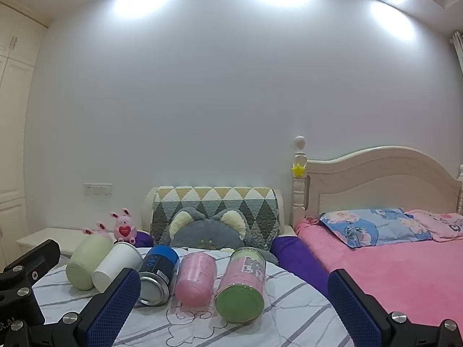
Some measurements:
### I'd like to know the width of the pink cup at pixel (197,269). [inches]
2.1

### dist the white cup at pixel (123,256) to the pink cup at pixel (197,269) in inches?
5.4

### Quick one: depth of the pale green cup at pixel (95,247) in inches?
13.8

